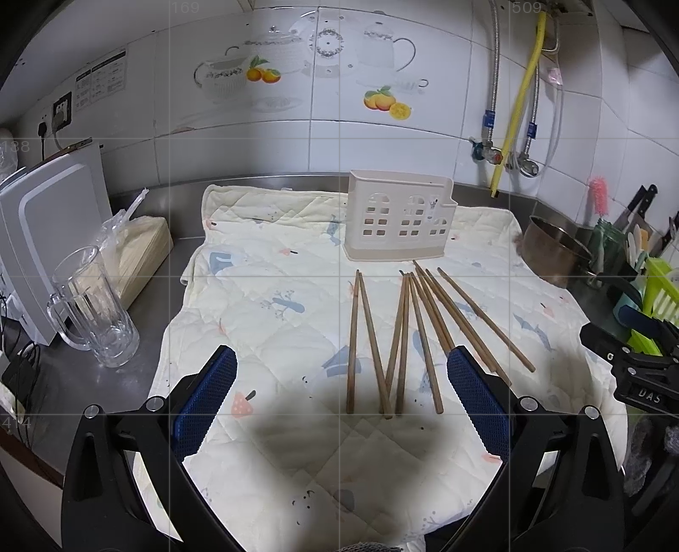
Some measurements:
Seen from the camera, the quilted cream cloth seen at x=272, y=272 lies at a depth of 39.4 cm.
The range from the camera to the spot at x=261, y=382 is 24.1 cm.
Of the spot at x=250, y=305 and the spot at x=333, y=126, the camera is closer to the spot at x=250, y=305.
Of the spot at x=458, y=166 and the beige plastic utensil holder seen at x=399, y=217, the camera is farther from the spot at x=458, y=166.
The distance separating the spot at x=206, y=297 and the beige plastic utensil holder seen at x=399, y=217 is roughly 31.7 cm.
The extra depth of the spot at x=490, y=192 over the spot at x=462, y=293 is 17.4 cm.
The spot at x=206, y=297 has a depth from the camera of 33.1 cm.
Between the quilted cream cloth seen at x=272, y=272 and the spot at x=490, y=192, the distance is 54.1 cm.
